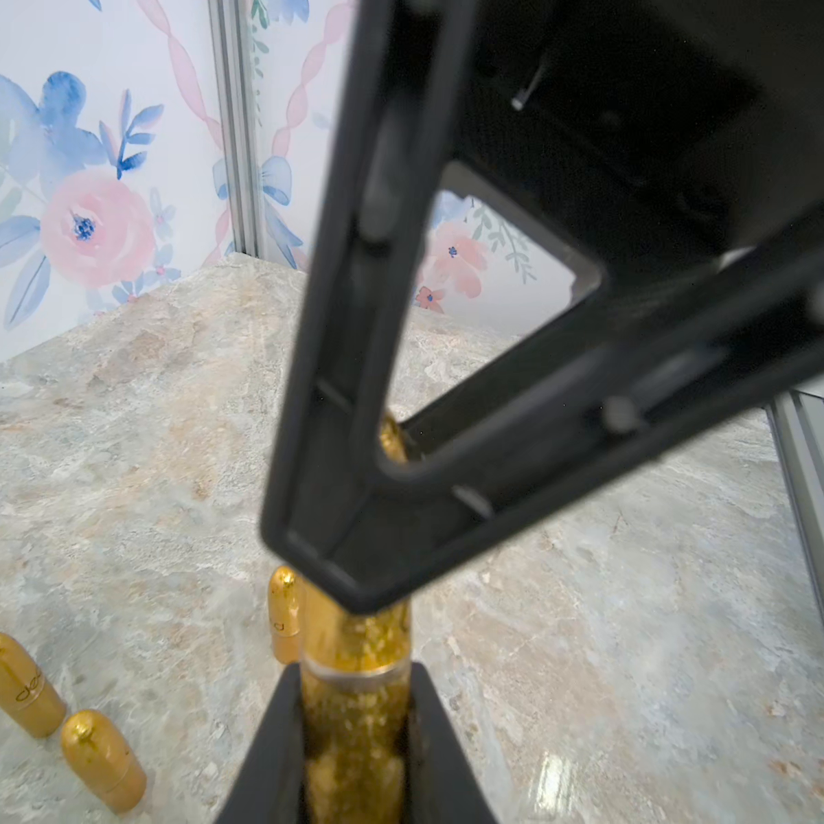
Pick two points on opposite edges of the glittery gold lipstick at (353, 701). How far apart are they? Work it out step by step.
Actual size: about 1.7 cm
Edges: (303, 703), (409, 699)
Apparent size = sqrt((409 - 303)^2 + (703 - 699)^2) = 106 px
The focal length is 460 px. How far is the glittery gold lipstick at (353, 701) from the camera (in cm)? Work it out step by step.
Distance from the camera = focal length * actual size / apparent size = 460 * 1.7 / 106 = 7.4 cm
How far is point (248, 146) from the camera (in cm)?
65.3
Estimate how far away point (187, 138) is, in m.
0.601
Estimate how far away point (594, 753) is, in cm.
24.3
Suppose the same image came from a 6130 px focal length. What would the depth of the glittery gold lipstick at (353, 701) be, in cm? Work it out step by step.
Distance from the camera = focal length * actual size / apparent size = 6130 * 1.7 / 106 = 98.3 cm
